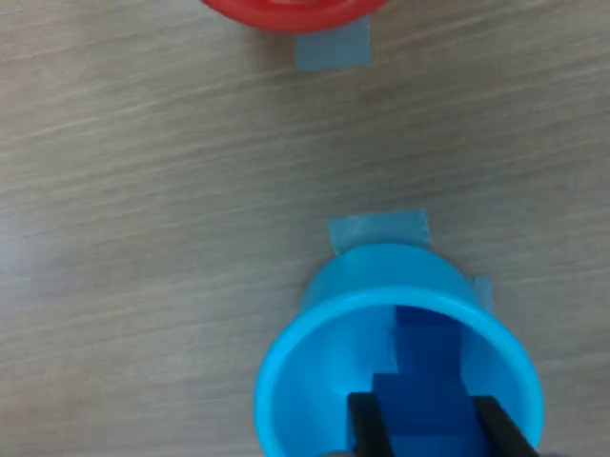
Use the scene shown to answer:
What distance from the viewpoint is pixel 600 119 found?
23.8 cm

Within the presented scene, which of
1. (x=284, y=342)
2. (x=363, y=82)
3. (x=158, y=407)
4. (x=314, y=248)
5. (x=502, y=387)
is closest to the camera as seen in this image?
(x=284, y=342)

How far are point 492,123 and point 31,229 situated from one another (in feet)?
0.711

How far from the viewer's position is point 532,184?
249 millimetres

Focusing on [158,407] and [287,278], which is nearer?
[287,278]

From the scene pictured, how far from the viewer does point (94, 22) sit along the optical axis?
9.79 inches

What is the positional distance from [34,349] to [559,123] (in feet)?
0.891

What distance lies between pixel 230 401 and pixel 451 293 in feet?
0.486

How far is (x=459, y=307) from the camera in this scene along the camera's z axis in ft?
0.631

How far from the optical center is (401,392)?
15.7 centimetres

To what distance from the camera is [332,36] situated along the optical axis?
240 mm

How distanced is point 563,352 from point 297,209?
139mm

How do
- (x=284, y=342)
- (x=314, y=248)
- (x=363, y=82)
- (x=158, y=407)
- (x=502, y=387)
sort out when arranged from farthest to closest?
(x=158, y=407)
(x=314, y=248)
(x=363, y=82)
(x=502, y=387)
(x=284, y=342)

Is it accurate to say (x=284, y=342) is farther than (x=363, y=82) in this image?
No

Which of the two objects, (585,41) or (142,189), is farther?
(142,189)

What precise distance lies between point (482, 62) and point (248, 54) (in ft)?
0.315

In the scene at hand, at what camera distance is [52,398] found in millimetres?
311

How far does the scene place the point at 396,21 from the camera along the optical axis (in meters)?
0.236

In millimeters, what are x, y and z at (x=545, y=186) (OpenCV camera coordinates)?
(102, -19, 249)

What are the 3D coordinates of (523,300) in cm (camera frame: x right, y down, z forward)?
(9.9, 3.2, 26.5)

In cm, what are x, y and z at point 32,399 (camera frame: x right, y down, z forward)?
(-14.4, 9.0, 31.2)

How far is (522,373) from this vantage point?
0.195 metres

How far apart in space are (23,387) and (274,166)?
0.183 metres
